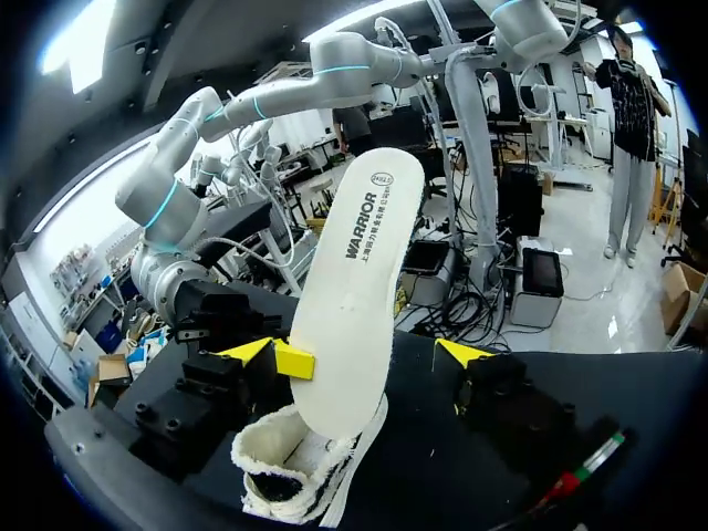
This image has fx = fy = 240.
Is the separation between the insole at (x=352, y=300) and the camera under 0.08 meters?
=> no
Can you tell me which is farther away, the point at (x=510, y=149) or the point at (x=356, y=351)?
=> the point at (x=510, y=149)
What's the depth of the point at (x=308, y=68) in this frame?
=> The camera is 3.760 meters from the point at (x=308, y=68).
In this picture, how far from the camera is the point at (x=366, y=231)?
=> Roughly 0.171 meters.
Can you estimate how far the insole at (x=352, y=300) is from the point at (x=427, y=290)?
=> Around 0.978 meters.
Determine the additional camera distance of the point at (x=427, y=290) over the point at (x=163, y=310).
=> Around 0.863 meters, I think.
